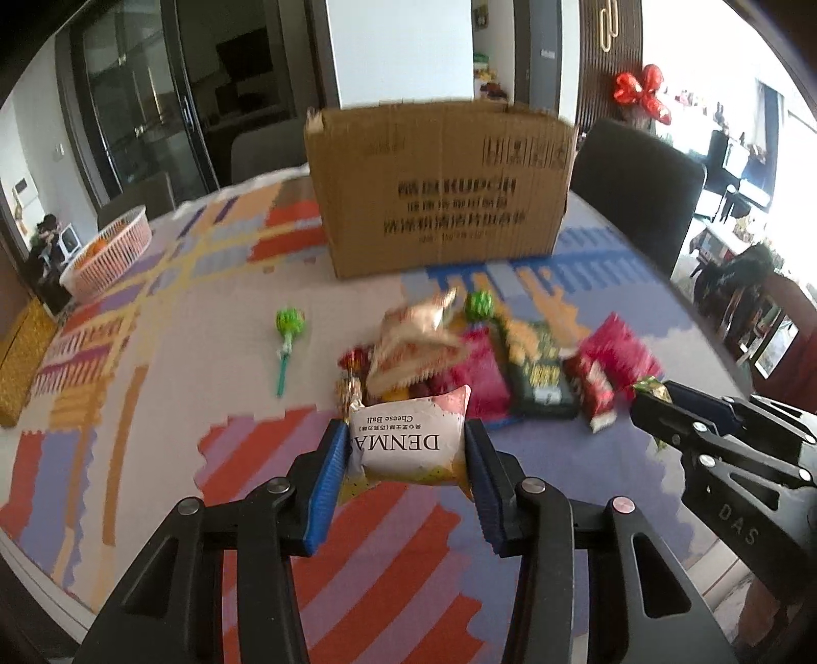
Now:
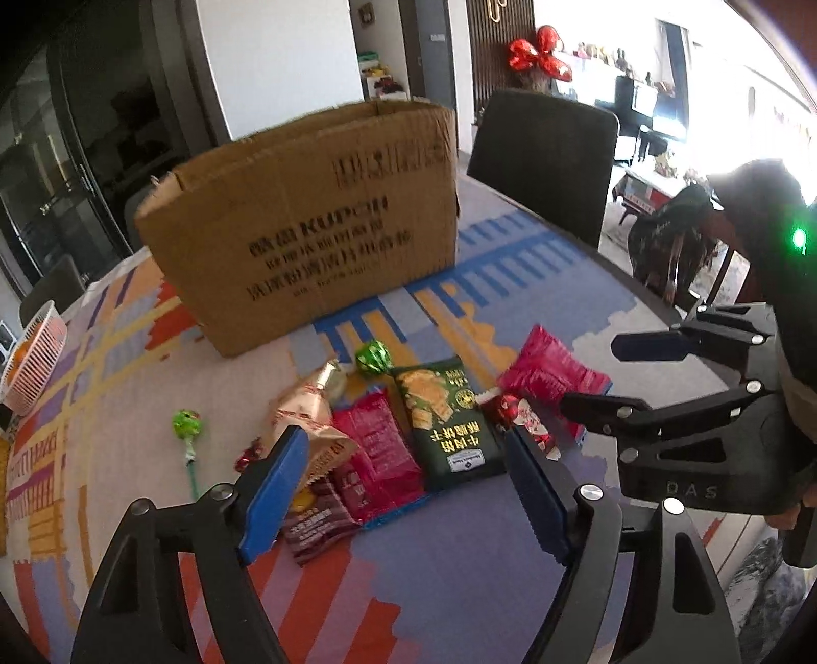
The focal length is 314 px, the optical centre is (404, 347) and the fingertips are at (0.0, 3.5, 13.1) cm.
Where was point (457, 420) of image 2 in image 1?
[544, 362]
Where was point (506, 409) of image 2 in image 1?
[582, 366]
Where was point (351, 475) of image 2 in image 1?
[449, 385]
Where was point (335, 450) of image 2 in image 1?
[449, 355]
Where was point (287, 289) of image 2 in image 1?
[416, 233]
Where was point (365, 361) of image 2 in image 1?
[474, 303]
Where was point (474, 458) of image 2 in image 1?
[553, 394]
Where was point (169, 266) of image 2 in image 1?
[322, 184]
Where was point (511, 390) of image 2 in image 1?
[587, 353]
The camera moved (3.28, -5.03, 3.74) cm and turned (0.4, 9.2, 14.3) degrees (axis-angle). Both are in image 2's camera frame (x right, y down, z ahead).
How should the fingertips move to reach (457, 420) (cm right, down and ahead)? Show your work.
In image 1: (544, 362)
Lens distortion: small
Without the rotation = (544, 362) rotated by (-0.4, -9.2, -14.3) degrees = (487, 336)
Disparity in y = 336 - 420 = -84 px
Pixels from centre = 336 - 347 = -11 px
Depth = (focal length × move down - pixels from centre × move ahead) / disparity = (314 × (-5.03) - (-11) × 3.74) / (-84) = (-1579.42 - (-41.14)) / (-84) = -1538.28 / (-84) = 18.3 cm
Right of the camera = (x - centre x) × depth / focal length = (457 - 404) × 18.3 / 314 = 3.1 cm
Down from the camera = (y - centre y) × depth / focal length = (420 - 347) × 18.3 / 314 = 4.3 cm
Offset = (right, down, depth) - fingertips = (3.1, 4.3, 18.3) - (0.0, 3.5, 13.1) = (3.1, 0.8, 5.2) cm
Between the fingers? no
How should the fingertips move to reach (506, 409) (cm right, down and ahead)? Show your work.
In image 1: (582, 366)
Lens distortion: too large to triangulate
Depth ≈ 17.8 cm
Right of the camera ≈ 6.1 cm
Down from the camera ≈ 3.7 cm
Offset = (right, down, depth) - fingertips = (6.1, 3.7, 17.8) - (0.0, 3.5, 13.1) = (6.1, 0.2, 4.7) cm
Between the fingers? no
